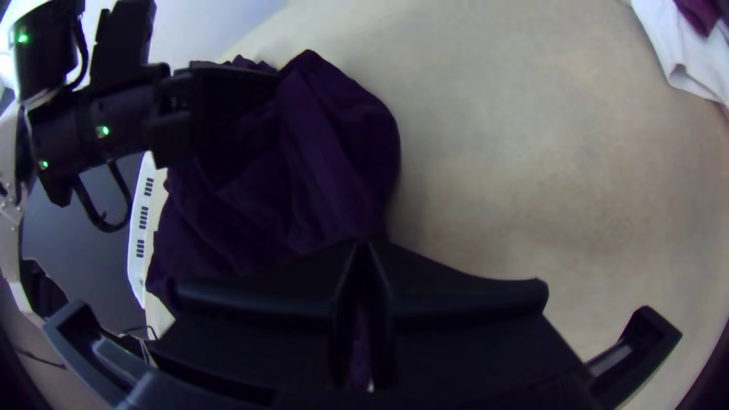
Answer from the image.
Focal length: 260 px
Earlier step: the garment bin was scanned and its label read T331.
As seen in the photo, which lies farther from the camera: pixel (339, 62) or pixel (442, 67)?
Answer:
Of pixel (339, 62) and pixel (442, 67), the more remote from the camera is pixel (339, 62).
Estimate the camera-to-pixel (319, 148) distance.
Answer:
In this image, the depth of pixel (319, 148) is roughly 6.0 in.
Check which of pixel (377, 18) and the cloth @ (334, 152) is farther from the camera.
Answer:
Comparing the cloth @ (334, 152) and pixel (377, 18), the more distant object is pixel (377, 18).
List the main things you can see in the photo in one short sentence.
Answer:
A dark purple cloth, black gripper jaws, another robot arm with green lights, and some white and maroon fabric at the top right.
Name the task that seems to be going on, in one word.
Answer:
Folding
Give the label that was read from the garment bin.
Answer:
T331
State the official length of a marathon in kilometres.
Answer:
About 42.2 kilometres
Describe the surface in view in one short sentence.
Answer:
It is a plain, pale beige surface.
